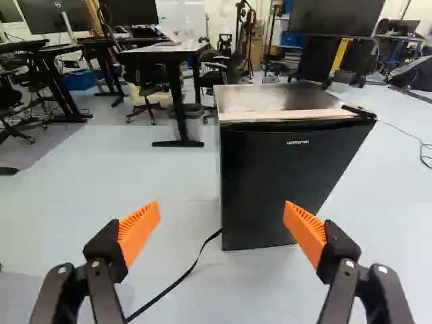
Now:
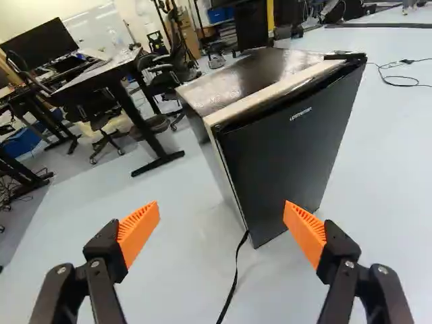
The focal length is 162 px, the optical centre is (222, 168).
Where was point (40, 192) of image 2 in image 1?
[74, 126]
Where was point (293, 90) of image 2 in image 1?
[300, 121]
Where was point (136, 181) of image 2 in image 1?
[153, 151]
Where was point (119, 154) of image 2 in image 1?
[151, 123]
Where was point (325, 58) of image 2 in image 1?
[342, 107]
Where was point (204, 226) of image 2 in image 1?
[189, 212]
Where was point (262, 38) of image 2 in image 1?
[323, 75]
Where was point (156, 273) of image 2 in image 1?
hidden
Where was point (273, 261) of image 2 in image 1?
[233, 268]
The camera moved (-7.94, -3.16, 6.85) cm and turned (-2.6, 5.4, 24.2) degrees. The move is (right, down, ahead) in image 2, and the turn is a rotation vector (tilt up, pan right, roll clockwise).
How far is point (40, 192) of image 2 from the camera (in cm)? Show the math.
In image 1: (74, 126)
Lens distortion: too large to triangulate
Depth by eye ≈ 174.8 cm
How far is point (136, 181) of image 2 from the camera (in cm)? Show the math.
In image 1: (153, 151)
Lens distortion: small
With the camera's turn undone = (153, 151) rotated by (2.6, -5.4, -24.2) degrees = (132, 177)
Parallax in x = 132 - 136 = -4 px, too small to triangulate
Depth by eye ≈ 148.9 cm
